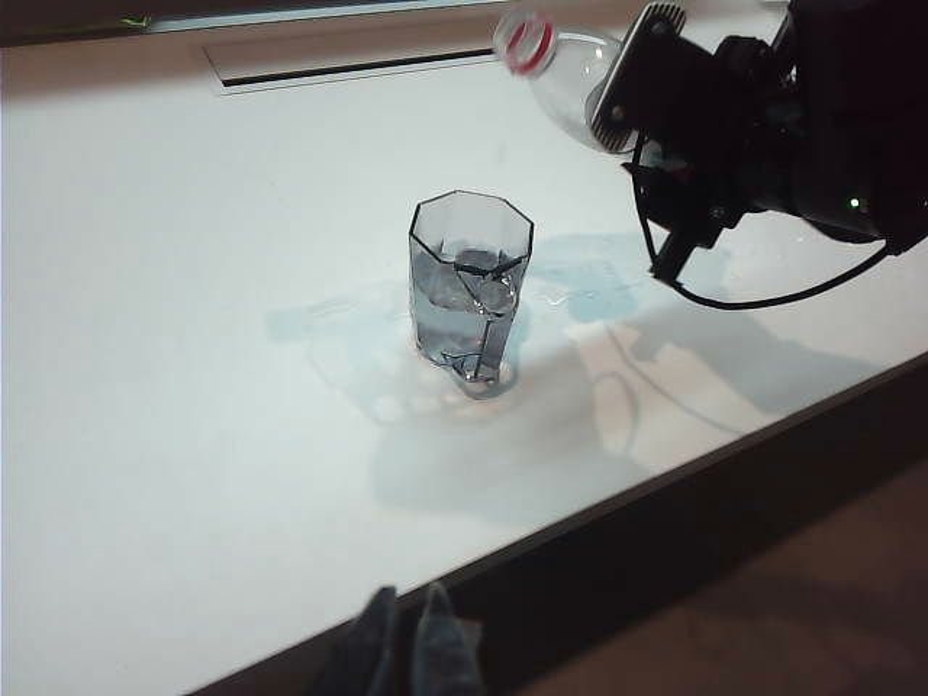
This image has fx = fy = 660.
Operator: To aim the TCP right at the bottle at pixel x=566, y=64, is that up or down in the image?
Robot: Up.
Operator: How far to the side of the end effector does the bottle at pixel x=566, y=64 lie?
Robot: 5.8 cm to the right.
Operator: How far in front of the end effector tip, along its axis, is the bottle at pixel x=566, y=64?
Robot: 35.0 cm.
